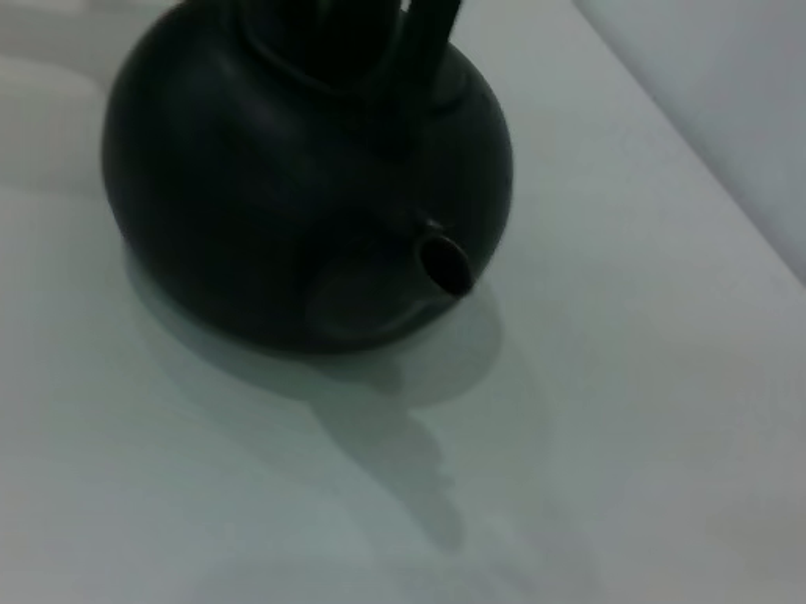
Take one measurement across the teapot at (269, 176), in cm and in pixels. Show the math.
Real size ≈ 12.0 cm
Opposite edges: (104, 176), (512, 176)
Apparent size = 512 - 104 = 408 px
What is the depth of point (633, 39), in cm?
54.9
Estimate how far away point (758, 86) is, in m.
0.461
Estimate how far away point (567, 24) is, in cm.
58.4
